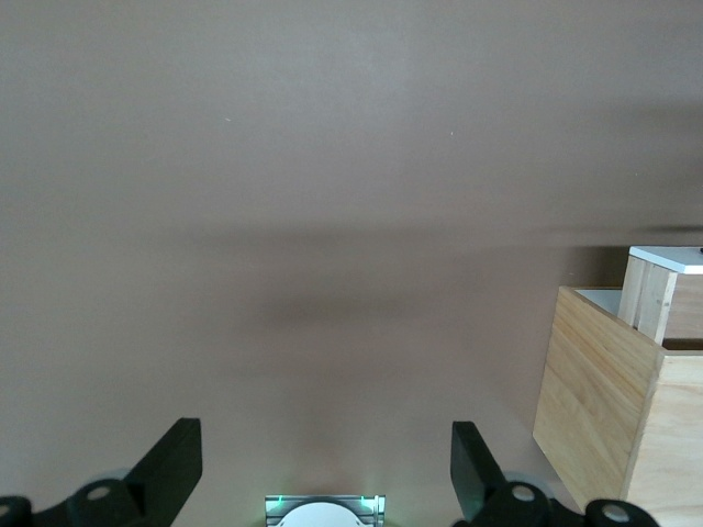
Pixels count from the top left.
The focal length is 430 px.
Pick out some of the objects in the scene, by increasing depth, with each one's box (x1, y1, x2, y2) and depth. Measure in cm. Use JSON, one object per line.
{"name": "small wooden drawer", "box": [618, 247, 703, 344], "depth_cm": 42.0}
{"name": "wooden box", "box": [534, 288, 703, 527], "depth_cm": 46.5}

